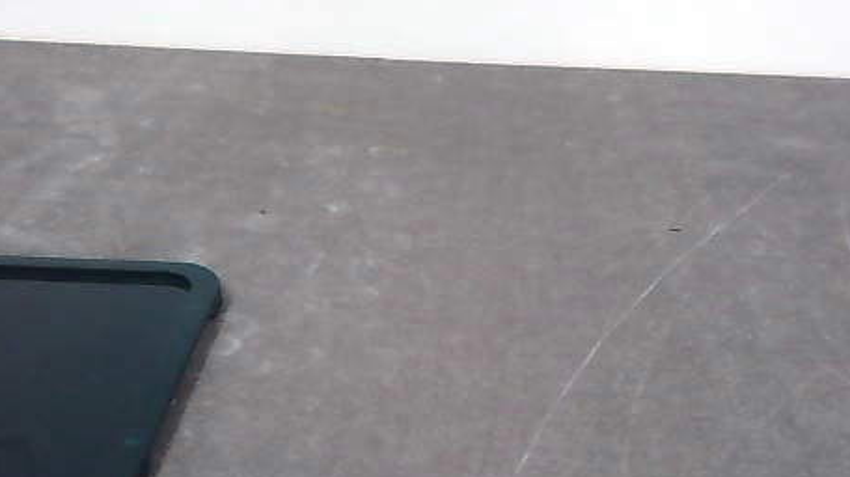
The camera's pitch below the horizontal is 28°.
